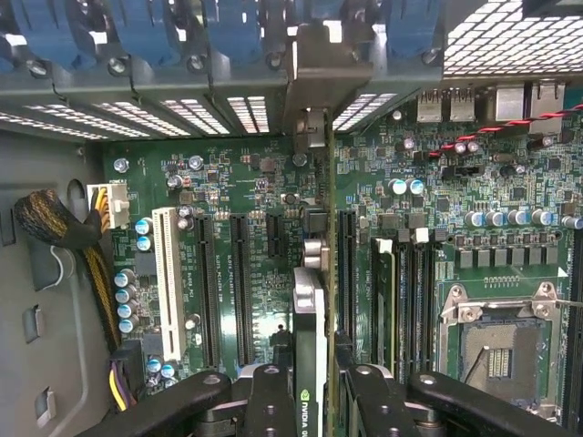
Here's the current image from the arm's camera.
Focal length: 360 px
Q: How much distance separates the camera from the green main board at 228,182? Tell me briefly.
A: That's 205 mm.
Q: What's the distance from my viewpoint to the surface at 101,90? Tell me briefly.
A: Close to 94 mm.
Q: Please compare the surface at 550,330 and the surface at 29,16 and say which is nearer to the camera. Tell me briefly.
A: The surface at 29,16 is closer.
Q: Find the depth of the surface at 397,349. Tell me briefly.
A: I'd say 217 mm.
Q: What's the depth of the surface at 179,216 in this frame? Tell me briefly.
A: Maybe 201 mm.
Q: Less than 500 mm from the camera: is that where the surface at 364,215 is?
A: yes
Q: What's the camera depth reading for the surface at 100,375? Tell me briefly.
A: 201 mm or so.
